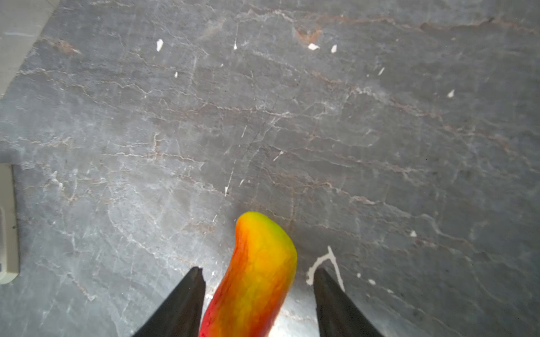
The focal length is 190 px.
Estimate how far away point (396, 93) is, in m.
0.115
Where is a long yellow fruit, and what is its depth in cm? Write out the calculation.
Location: (242, 310)
Edges: (225, 273), (286, 294)
Size in pixels = √((286 - 225)² + (294 - 273)²) = 65 px
Physical size ≈ 3.1 cm
Depth = focal length · physical size / size in pixels = 190 · 3.1 / 65 = 9.1 cm
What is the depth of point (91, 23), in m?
0.183
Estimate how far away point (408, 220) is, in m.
0.107
